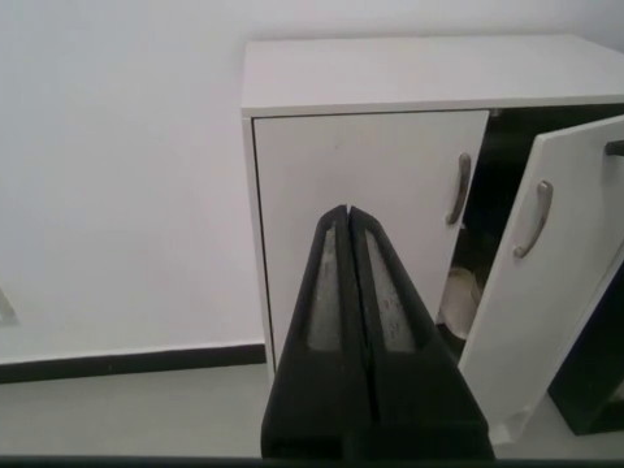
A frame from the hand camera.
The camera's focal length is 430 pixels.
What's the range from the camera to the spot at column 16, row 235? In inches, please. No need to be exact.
30 inches.
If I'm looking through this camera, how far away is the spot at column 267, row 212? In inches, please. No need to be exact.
18 inches.
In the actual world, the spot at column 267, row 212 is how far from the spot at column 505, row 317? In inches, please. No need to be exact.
13 inches.
